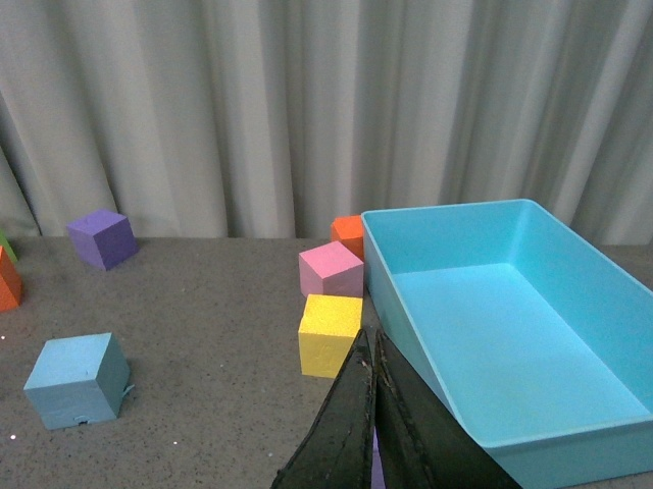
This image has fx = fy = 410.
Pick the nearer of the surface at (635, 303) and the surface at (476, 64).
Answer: surface at (635, 303)
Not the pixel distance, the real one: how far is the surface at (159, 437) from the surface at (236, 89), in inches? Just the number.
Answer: 17
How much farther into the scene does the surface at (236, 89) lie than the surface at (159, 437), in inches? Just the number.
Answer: 8
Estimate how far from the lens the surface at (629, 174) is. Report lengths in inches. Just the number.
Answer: 24
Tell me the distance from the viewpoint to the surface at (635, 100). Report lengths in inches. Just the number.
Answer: 23
